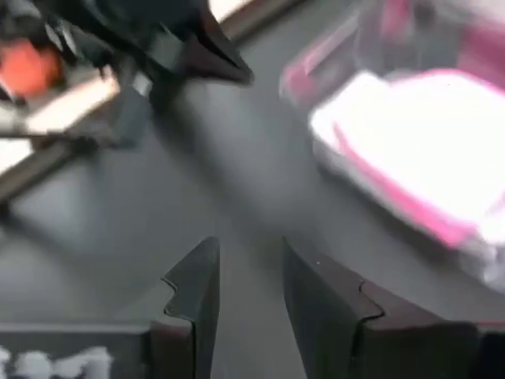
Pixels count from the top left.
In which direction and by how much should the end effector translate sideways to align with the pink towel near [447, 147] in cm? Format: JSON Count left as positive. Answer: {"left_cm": -18.4}
